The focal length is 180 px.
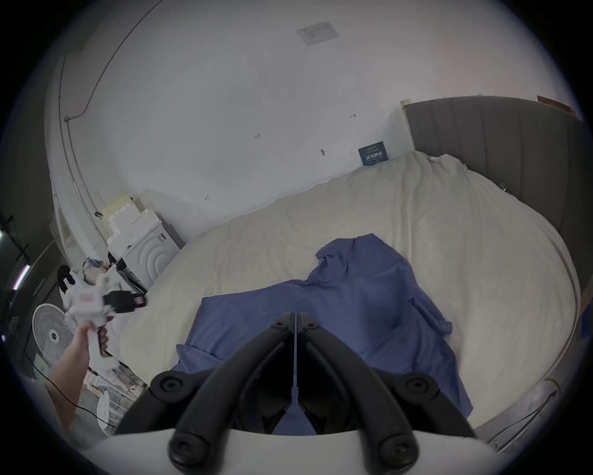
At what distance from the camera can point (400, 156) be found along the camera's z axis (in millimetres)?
863

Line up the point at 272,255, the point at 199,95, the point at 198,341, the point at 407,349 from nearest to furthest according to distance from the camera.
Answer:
the point at 407,349, the point at 198,341, the point at 272,255, the point at 199,95

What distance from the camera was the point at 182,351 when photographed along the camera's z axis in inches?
14.61

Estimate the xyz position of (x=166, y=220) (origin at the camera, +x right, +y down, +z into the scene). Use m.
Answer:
(-1.357, -0.175, 1.507)

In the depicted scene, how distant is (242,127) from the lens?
0.983 m

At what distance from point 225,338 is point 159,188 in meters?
1.630

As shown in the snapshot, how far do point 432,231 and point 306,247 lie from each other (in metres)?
0.363

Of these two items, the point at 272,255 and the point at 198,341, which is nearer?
the point at 198,341

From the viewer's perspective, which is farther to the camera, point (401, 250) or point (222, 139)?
point (222, 139)

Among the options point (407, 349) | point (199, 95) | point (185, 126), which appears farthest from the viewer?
point (185, 126)

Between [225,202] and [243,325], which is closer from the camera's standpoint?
[243,325]

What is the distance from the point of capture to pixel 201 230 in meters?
1.511

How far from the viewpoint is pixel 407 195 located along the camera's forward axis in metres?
0.495

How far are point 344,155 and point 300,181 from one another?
348mm

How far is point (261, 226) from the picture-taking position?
0.876 metres

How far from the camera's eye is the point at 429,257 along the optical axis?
1.003 feet

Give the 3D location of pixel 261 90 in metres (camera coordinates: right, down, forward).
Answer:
(-0.221, -0.926, 0.833)

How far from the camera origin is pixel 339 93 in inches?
31.63

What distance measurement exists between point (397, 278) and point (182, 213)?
5.698 feet

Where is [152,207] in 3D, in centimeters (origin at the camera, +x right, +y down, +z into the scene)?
(-152.1, -32.4, 142.9)

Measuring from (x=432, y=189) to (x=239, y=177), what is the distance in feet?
3.838

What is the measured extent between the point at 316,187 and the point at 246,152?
21.49 inches

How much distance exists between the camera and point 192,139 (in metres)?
1.040
